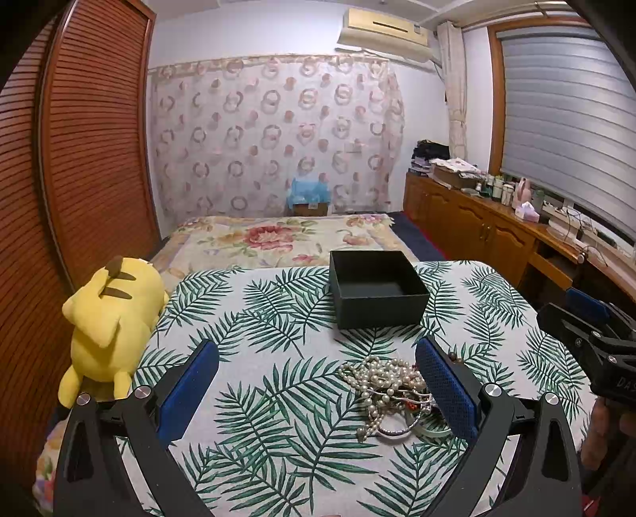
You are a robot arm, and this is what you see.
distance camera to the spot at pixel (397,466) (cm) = 16.8
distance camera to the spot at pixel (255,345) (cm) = 30.3
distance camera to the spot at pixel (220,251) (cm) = 112.2
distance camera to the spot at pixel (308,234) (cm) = 133.5
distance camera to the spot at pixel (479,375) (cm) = 24.9
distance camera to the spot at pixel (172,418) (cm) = 6.0
